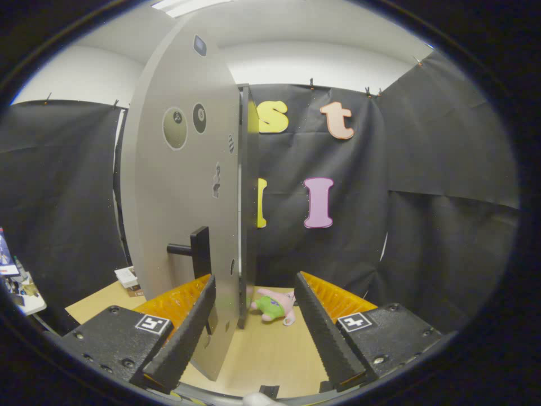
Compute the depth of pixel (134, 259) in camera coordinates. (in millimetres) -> 114 millimetres.
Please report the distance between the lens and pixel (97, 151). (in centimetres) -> 77.0 centimetres.
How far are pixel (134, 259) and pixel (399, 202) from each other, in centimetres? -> 102.2 centimetres.
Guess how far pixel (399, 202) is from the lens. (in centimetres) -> 77.9 centimetres.
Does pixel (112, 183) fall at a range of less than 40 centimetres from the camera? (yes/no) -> No.
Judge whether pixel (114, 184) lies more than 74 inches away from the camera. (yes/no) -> No.
